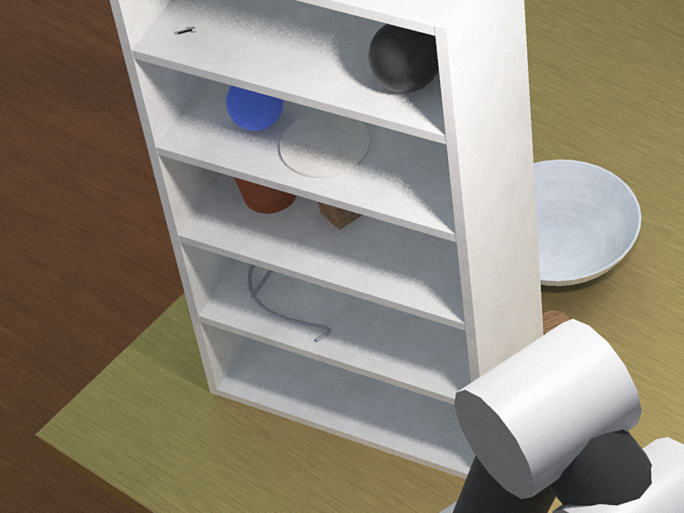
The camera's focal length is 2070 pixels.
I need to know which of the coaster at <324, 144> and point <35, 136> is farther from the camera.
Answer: point <35, 136>
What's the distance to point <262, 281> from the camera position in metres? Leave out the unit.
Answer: 2.27
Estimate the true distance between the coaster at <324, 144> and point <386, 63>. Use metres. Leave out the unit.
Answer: 0.21
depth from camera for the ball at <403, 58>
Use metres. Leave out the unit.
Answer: 1.83
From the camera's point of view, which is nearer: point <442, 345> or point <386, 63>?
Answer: point <386, 63>
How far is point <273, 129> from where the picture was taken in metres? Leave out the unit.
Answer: 2.06
